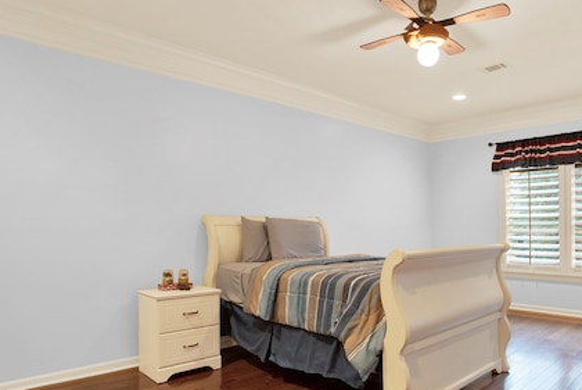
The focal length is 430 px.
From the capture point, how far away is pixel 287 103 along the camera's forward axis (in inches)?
182

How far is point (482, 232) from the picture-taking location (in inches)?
220

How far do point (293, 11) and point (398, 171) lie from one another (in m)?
3.23

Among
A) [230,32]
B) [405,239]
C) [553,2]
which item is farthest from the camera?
[405,239]

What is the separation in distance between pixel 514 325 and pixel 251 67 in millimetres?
3811

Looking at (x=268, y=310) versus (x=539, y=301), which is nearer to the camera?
(x=268, y=310)

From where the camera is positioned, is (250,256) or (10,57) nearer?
(10,57)

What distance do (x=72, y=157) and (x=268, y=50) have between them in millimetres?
1722

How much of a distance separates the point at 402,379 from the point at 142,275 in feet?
7.51

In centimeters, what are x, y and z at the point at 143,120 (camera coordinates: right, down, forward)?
(-116, -59, 366)

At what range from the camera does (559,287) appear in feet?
15.6

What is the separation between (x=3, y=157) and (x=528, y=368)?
3996 mm

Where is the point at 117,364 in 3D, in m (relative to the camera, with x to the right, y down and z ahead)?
(-1.31, 1.29, 3.35)

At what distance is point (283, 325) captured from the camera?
3.07 meters

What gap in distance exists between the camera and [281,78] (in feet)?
14.5

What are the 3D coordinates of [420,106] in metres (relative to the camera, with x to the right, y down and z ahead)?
(1.62, -1.09, 5.27)

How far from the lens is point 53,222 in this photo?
320cm

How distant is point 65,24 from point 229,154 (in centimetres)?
152

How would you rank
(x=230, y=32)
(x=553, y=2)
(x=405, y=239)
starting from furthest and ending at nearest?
1. (x=405, y=239)
2. (x=230, y=32)
3. (x=553, y=2)

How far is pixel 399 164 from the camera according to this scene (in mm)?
5822

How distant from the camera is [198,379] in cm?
311

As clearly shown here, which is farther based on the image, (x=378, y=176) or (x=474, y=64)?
(x=378, y=176)

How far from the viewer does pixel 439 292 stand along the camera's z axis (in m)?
2.43
